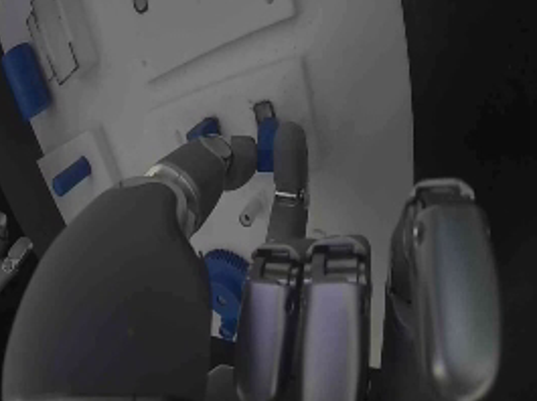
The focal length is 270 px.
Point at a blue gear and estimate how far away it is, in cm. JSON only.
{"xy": [225, 270], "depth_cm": 21.8}
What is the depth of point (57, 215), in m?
0.381
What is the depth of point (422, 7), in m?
0.097
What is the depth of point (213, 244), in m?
0.228
